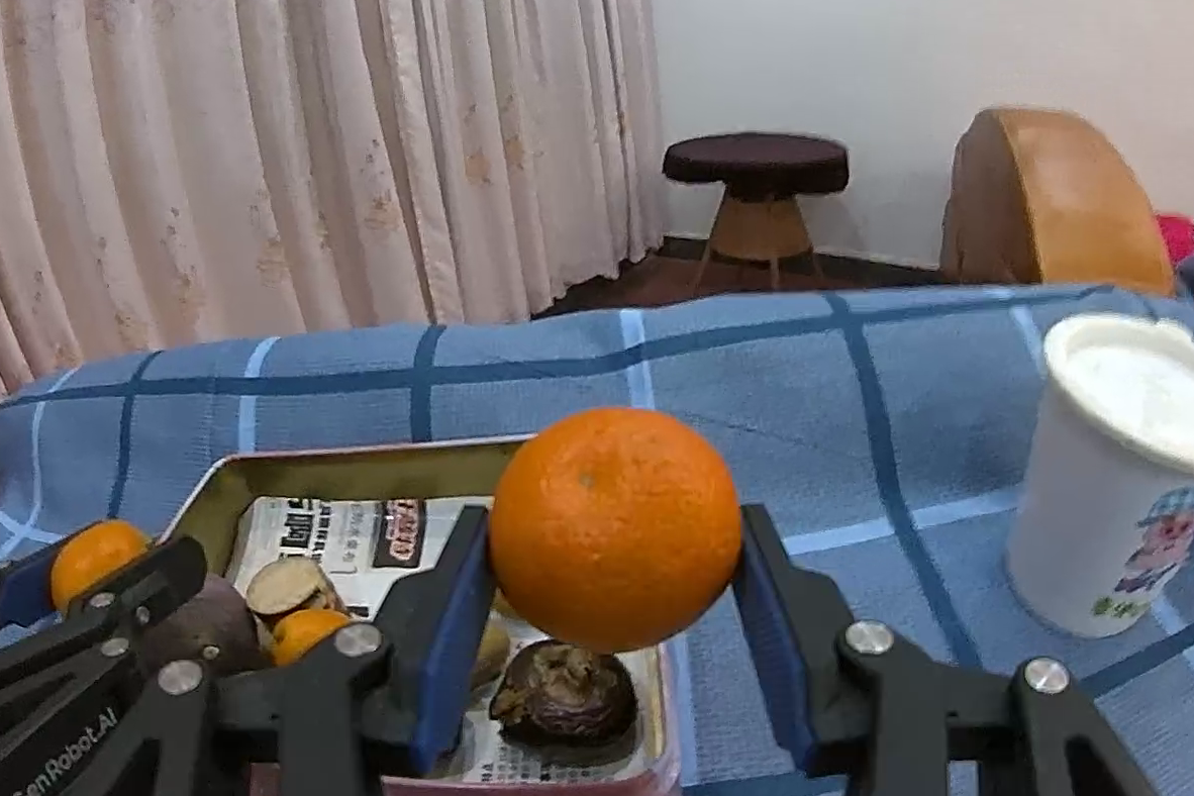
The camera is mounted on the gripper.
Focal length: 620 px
Is the orange at (613, 532) sitting left or right of the white cup in the photo?
Left.
Is the width of the orange at (613, 532) shorter than 1 inch?
No.
The orange at (613, 532) doesn't move, so does the white cup have to travel farther from the camera or closer to the camera to get to it?
Closer.
